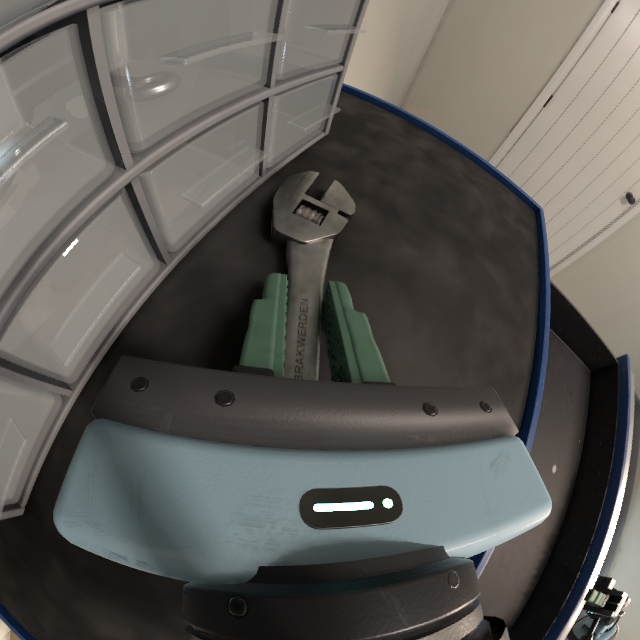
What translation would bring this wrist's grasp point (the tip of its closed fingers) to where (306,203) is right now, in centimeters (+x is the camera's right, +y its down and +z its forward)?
(-0.1, -6.2, 2.2)

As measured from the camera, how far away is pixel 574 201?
3.449 feet

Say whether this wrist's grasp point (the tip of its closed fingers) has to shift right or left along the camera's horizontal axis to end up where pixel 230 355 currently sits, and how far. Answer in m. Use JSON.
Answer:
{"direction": "left", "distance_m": 0.039}

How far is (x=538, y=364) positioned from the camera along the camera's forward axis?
7.03 inches

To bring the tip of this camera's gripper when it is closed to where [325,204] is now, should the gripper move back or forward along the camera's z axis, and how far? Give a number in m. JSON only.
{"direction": "forward", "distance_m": 0.022}

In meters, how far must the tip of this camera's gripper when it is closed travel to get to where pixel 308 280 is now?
0.008

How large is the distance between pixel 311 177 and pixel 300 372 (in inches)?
5.30

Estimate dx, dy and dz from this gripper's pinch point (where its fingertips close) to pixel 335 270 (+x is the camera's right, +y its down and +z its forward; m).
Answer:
(0.018, -0.017, 0.023)

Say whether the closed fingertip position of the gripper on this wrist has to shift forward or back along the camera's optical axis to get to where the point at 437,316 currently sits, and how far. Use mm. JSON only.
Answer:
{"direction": "forward", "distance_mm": 27}

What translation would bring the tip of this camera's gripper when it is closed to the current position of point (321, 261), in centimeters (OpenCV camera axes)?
(0.9, -1.9, 0.9)

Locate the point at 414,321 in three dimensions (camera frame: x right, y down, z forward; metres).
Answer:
(0.061, 0.001, 0.173)

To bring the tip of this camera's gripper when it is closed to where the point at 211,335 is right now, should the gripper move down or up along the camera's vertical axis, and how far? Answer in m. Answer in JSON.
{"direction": "down", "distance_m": 0.023}

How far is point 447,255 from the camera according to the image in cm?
20.3

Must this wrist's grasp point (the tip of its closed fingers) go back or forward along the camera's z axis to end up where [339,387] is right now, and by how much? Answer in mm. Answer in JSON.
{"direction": "back", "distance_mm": 84}

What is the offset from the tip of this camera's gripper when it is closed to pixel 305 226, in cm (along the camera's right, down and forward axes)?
(-0.1, -4.2, 1.2)

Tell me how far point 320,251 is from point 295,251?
0.015 meters

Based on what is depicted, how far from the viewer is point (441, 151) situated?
0.274 m

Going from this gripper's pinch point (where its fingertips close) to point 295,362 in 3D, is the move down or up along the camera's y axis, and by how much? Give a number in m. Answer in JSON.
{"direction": "down", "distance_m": 0.035}

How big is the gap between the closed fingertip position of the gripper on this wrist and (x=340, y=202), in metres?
0.074
